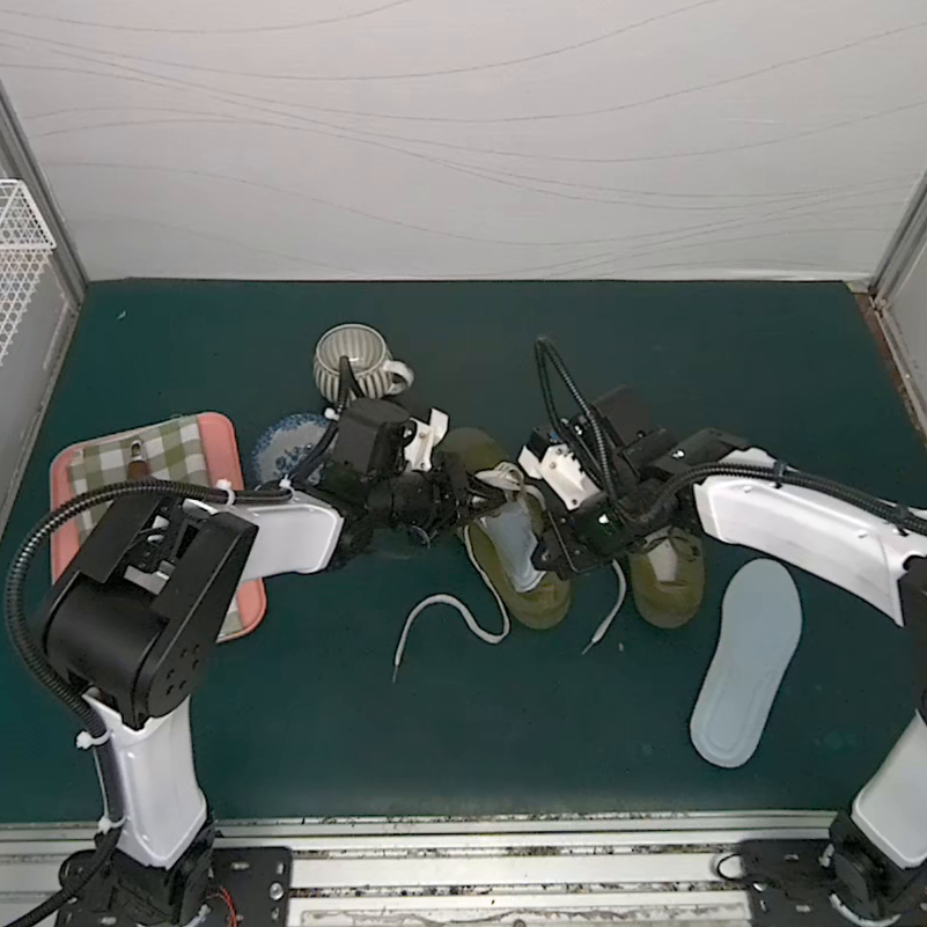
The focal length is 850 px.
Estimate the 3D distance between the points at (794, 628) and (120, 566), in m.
0.70
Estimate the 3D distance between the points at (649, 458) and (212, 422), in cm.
58.6
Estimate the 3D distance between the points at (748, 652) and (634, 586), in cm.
13.2
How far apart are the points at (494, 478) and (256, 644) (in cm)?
30.8
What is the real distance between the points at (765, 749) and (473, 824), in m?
0.29
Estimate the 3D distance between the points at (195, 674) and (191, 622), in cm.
4.5
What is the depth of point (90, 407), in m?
1.10
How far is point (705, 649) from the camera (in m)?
0.90
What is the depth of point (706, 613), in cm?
90.1
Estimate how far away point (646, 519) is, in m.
0.67
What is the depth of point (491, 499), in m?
0.93
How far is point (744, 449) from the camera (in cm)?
65.5
